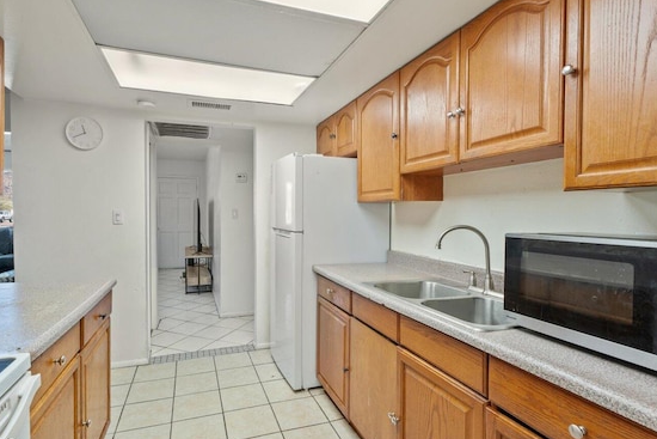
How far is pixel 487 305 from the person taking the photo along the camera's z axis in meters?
1.60

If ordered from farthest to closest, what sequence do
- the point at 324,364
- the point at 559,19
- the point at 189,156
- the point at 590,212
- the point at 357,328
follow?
the point at 189,156, the point at 324,364, the point at 357,328, the point at 590,212, the point at 559,19

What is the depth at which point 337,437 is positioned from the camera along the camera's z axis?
74.3 inches

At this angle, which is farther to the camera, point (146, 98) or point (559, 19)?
point (146, 98)

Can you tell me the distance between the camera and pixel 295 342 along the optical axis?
2.31 metres

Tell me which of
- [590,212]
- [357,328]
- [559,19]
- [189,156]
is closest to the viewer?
[559,19]

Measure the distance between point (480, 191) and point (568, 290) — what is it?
0.90 meters

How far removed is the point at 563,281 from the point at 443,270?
39.9 inches

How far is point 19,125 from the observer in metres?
2.31

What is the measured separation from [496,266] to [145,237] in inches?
96.2

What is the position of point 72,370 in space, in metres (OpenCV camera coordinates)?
(-0.94, 0.55, 1.23)

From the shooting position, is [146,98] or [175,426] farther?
[146,98]

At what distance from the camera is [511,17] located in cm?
127

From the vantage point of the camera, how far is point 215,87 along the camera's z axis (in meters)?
2.37

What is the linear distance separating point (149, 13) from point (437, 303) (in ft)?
5.71

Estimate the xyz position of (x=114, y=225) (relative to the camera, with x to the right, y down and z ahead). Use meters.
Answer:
(-1.64, 0.04, 2.56)

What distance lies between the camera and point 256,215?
297 centimetres

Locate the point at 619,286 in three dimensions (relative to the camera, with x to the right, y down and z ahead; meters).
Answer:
(0.70, 0.16, 0.88)

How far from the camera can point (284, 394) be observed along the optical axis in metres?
2.29

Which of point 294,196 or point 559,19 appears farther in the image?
point 294,196

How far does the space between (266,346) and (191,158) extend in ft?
14.0

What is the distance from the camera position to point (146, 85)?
2.24m

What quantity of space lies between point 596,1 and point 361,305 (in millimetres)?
1444
